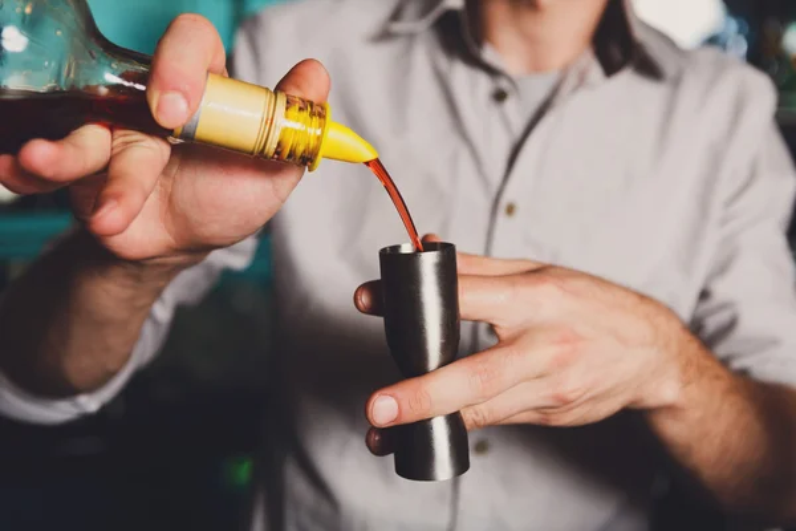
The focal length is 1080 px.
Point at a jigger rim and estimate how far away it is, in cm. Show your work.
Pixel: (411, 250)
Edges: (378, 251), (455, 246)
Size in pixels = √((455 − 378)² + (251 − 246)²) = 77 px
Actual size ≈ 4.0 cm
Distance = focal length × actual size ÷ size in pixels = 1080 × 4.0 ÷ 77 = 56.1 cm
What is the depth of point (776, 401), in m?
0.77
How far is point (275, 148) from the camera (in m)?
0.50
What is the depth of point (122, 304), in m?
0.71
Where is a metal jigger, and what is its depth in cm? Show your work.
Pixel: (425, 352)
Edges: (411, 246), (433, 479)
Size in pixels = √((433 − 411)² + (479 − 246)²) = 234 px
Actual size ≈ 11.6 cm
Distance = focal length × actual size ÷ size in pixels = 1080 × 11.6 ÷ 234 = 53.5 cm
